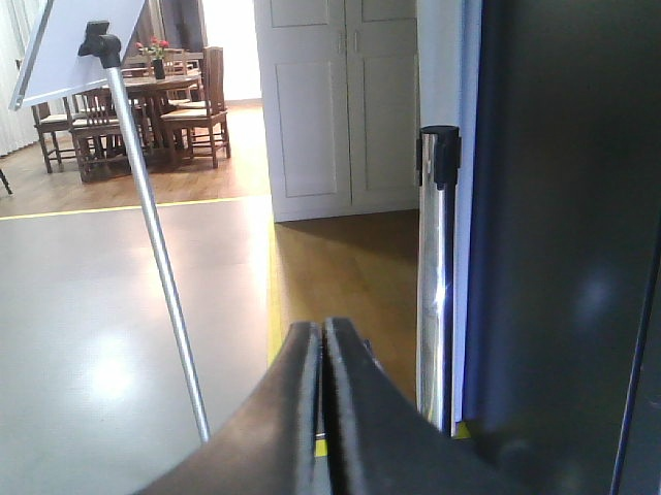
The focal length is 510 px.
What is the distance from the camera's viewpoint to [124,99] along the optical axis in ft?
2.853

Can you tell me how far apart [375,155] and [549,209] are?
2.141 metres

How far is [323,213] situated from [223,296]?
1.014 m

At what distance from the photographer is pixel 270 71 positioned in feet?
8.948

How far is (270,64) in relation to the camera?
8.906ft

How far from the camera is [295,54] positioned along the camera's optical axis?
270.7 cm

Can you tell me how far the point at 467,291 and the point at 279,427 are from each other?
1.244 metres

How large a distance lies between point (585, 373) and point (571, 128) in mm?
379

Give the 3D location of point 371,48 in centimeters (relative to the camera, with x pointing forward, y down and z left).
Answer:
(273.9, -94.8, -29.7)

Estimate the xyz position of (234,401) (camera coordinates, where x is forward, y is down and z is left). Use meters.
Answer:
(1.566, 0.540, 0.247)

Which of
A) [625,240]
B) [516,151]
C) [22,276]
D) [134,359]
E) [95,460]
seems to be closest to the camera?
[625,240]

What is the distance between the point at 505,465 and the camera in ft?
3.665

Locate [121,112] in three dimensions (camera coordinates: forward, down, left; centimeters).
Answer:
(87.3, -19.2, 33.1)

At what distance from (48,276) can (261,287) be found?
3.729ft

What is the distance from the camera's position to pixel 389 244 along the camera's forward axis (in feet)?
8.373

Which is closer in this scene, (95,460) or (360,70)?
(95,460)

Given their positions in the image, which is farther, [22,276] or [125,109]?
[22,276]

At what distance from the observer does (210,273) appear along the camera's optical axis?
2450 mm

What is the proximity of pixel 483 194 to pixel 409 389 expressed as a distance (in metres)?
0.717

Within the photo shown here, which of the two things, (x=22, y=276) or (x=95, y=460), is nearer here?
(x=95, y=460)

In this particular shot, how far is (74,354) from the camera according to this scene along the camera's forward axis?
188.7 centimetres

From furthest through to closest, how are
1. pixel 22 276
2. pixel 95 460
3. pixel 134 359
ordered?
pixel 22 276
pixel 134 359
pixel 95 460

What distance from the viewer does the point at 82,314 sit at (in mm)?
2173
